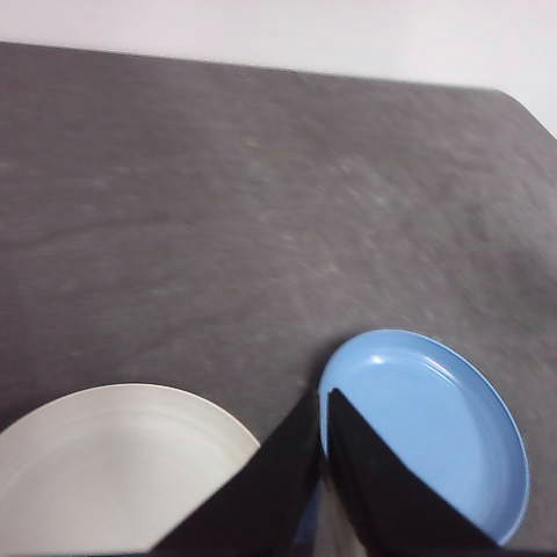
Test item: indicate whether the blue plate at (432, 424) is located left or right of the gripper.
Right.
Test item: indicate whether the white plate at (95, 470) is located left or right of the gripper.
Left.
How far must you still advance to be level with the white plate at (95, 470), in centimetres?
17.9 cm.
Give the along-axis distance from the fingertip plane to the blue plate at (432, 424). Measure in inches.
11.6 in.
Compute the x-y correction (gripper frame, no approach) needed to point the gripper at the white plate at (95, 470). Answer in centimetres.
Left by 15.2 cm, then down by 17.1 cm.
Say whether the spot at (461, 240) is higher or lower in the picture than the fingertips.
Higher.
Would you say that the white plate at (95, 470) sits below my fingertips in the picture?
Yes.
